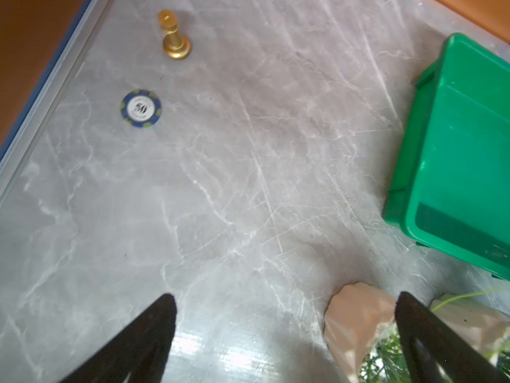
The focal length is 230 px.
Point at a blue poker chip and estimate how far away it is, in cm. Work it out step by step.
Position in the image: (140, 107)
Opposite edges: (141, 89), (141, 127)
Apparent size = 127 - 89 = 38 px
Actual size ≈ 4.1 cm
Depth = focal length · actual size / apparent size = 230 · 4.1 / 38 = 24.8 cm
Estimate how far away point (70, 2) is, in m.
0.265
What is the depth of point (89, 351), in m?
0.216
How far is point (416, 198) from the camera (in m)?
0.239
